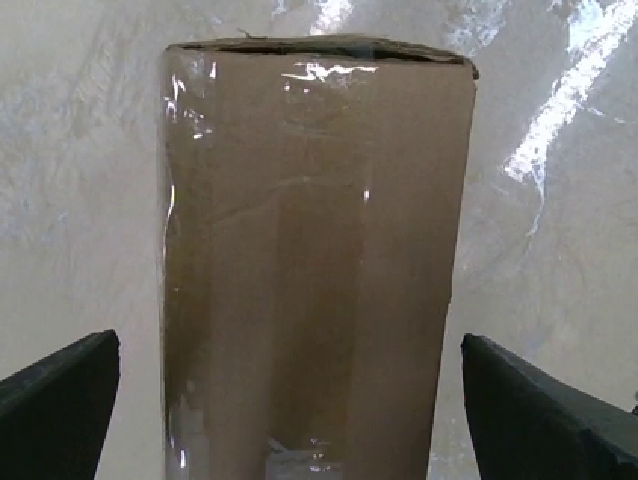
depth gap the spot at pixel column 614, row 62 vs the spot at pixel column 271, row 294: 6 inches
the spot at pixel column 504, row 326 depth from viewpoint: 12 inches
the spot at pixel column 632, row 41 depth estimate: 11 inches
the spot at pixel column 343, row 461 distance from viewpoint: 5 inches
